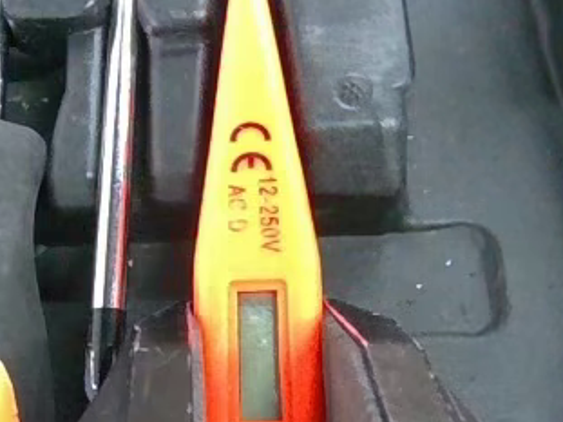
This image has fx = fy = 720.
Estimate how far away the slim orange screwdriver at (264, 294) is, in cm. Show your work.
Actual size ~ 1.6 cm
Endpoints: (194, 297), (320, 293)
Apparent size = sqrt((320 - 194)**2 + (297 - 293)**2) = 126 px
Distance = focal length * actual size / apparent size = 720 * 1.6 / 126 = 9.1 cm
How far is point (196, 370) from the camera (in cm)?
7.7
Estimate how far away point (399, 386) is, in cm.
7.2
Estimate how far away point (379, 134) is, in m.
0.102
